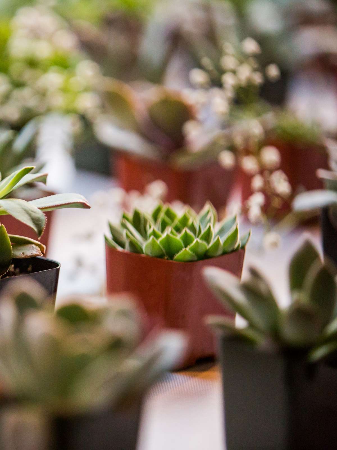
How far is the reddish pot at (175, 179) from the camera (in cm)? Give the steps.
Opposite edges: (115, 174), (232, 188)
True size ≈ 6.9 cm
Apparent size = √((232 - 115)² + (188 - 174)²) = 118 px
Focal length ≈ 1820 px
Depth = focal length · true size / apparent size = 1820 · 6.9 / 118 = 106.4 cm
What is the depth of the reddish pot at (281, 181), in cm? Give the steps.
Opposite edges: (236, 163), (327, 163)
True size ≈ 5.4 cm
Apparent size = 327 - 236 = 91 px
Depth = focal length · true size / apparent size = 1820 · 5.4 / 91 = 108.0 cm
